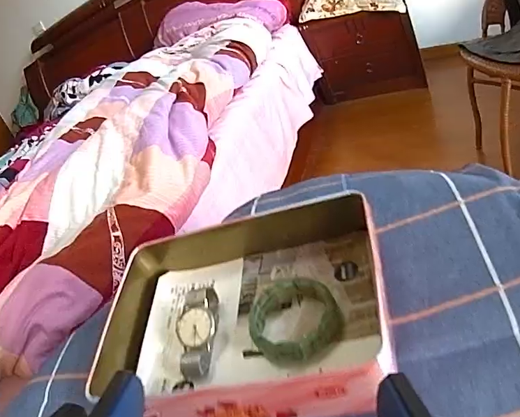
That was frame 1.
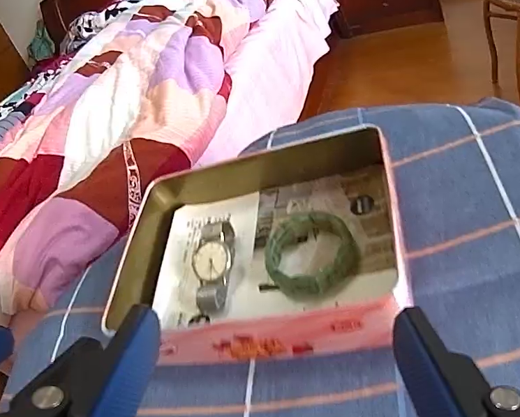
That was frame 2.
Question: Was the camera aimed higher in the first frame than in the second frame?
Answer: Yes

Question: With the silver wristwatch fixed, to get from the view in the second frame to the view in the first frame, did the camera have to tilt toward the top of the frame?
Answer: Yes

